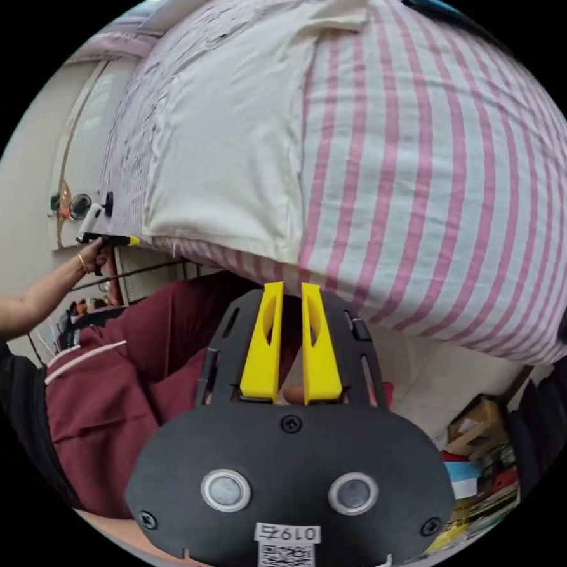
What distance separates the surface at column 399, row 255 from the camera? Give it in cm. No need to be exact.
~16 cm
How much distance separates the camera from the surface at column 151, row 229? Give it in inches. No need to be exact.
~17 in
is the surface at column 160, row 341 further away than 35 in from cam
no
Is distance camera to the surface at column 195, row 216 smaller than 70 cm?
yes
